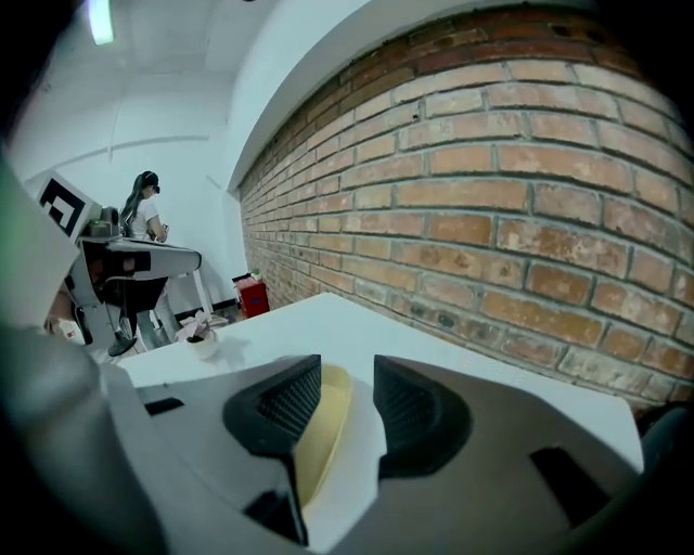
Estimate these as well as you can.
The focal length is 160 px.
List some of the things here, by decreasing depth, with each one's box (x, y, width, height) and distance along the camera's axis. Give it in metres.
- red box: [234, 278, 35, 41], 1.189 m
- white flower pot: [185, 330, 34, 30], 0.211 m

